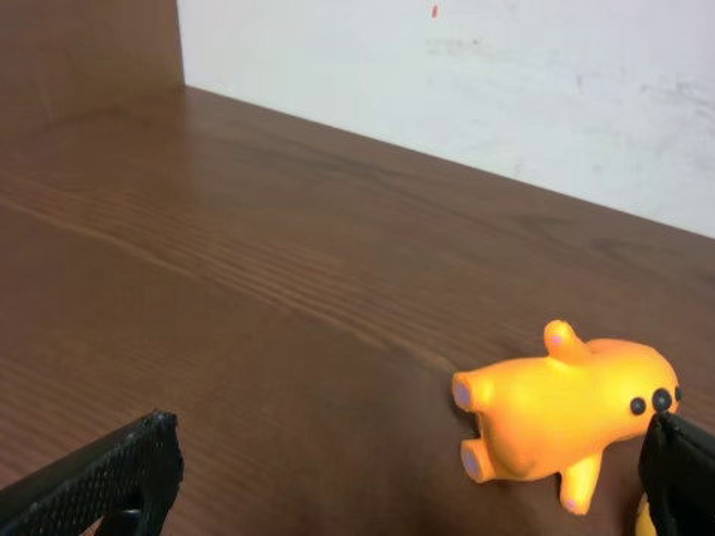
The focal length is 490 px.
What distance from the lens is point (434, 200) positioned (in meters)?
0.529

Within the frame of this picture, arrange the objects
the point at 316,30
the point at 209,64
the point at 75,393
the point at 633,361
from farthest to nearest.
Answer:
the point at 209,64
the point at 316,30
the point at 75,393
the point at 633,361

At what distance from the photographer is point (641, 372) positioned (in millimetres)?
253

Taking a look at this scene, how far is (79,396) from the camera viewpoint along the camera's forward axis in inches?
11.49

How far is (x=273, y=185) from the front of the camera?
0.518 m

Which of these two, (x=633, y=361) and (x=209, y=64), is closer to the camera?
(x=633, y=361)

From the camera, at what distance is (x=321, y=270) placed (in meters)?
0.409

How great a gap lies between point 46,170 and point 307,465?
40.9cm

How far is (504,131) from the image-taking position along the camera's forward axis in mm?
572

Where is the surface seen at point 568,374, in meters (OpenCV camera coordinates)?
(0.109, 0.055, 0.240)

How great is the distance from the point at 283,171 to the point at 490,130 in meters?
0.253

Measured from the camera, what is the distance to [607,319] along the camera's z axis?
15.43 inches

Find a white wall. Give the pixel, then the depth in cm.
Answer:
(550, 103), 53.3 cm

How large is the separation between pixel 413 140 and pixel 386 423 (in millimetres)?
429

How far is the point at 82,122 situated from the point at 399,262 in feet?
1.396

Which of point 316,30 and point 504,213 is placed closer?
point 504,213

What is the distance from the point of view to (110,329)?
1.100ft

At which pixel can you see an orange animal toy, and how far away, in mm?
[565, 417], 234 mm

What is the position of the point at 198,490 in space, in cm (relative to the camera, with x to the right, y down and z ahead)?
(-7.9, 11.2, 25.1)
